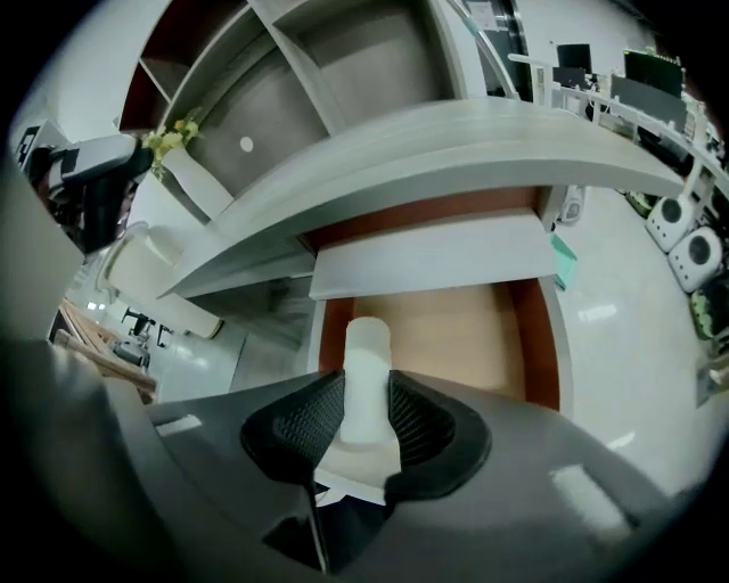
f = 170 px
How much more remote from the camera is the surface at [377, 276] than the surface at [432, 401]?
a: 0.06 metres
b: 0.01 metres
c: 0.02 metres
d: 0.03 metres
a
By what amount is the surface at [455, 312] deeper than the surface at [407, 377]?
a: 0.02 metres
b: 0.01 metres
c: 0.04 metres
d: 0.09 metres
d
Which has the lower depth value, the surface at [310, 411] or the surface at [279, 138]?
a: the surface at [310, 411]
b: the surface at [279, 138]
a
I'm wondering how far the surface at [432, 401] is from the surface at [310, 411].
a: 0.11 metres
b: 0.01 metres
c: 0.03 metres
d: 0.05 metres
d
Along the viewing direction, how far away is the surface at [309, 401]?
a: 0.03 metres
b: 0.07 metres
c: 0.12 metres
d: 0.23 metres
b
